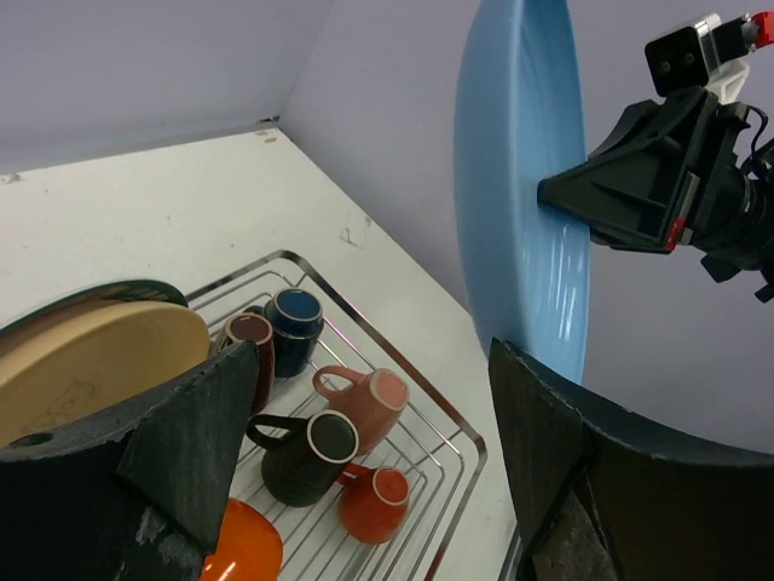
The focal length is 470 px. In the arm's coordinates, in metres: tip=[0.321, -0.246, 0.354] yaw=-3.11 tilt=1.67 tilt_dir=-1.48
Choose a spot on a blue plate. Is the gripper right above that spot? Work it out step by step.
Blue plate: pixel (527, 311)
Spot straight below the gripper: below the image
Error right in the image ≈ 0.033 m
Error up in the image ≈ 0.010 m
Image right, in the arm's axes = (cos(yaw), sin(yaw)) = (cos(-3.11), sin(-3.11)) = (-1.000, -0.032)
Image up, in the arm's axes = (-sin(yaw), cos(yaw)) = (0.032, -1.000)
Move = error right · image right + error up · image up = 0.033 · (-1.000, -0.032) + 0.010 · (0.032, -1.000) = (-0.033, -0.011) m
New position = tip + move = (0.321, -0.246) + (-0.033, -0.011) = (0.288, -0.257) m
Length of the move = √((-0.033)² + (-0.011)²) = 0.035 m
Lined up (within 0.02 m)? 0.035 ≥ 0.02, so no
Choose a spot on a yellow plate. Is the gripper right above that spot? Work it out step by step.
Yellow plate: pixel (114, 351)
Spot straight below the gripper: below the image
Error right in the image ≈ -0.092 m
Error up in the image ≈ 0.108 m
Image right, in the arm's axes = (cos(yaw), sin(yaw)) = (cos(-3.11), sin(-3.11)) = (-1.000, -0.032)
Image up, in the arm's axes = (-sin(yaw), cos(yaw)) = (0.032, -1.000)
Move = error right · image right + error up · image up = -0.092 · (-1.000, -0.032) + 0.108 · (0.032, -1.000) = (0.095, -0.105) m
New position = tip + move = (0.321, -0.246) + (0.095, -0.105) = (0.416, -0.351) m
Length of the move = √(0.095² + (-0.105)²) = 0.142 m
Lined up (within 0.02 m)? 0.142 ≥ 0.02, so no
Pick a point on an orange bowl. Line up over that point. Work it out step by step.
Orange bowl: pixel (248, 556)
Spot straight below the gripper: below the image
Error right in the image ≈ 0.033 m
Error up in the image ≈ 0.020 m
Image right, in the arm's axes = (cos(yaw), sin(yaw)) = (cos(-3.11), sin(-3.11)) = (-1.000, -0.032)
Image up, in the arm's axes = (-sin(yaw), cos(yaw)) = (0.032, -1.000)
Move = error right · image right + error up · image up = 0.033 · (-1.000, -0.032) + 0.020 · (0.032, -1.000) = (-0.032, -0.021) m
New position = tip + move = (0.321, -0.246) + (-0.032, -0.021) = (0.289, -0.267) m
Length of the move = √((-0.032)² + (-0.021)²) = 0.038 m
Lined up already (within 0.02 m)? 0.038 ≥ 0.02, so no
